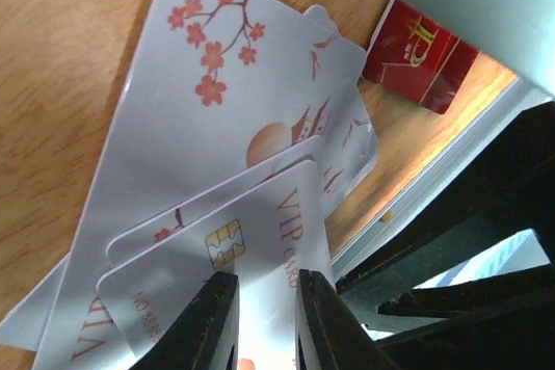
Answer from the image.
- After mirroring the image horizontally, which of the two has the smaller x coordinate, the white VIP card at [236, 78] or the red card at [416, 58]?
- The red card
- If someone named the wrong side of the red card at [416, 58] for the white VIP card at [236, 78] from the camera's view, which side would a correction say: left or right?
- Left
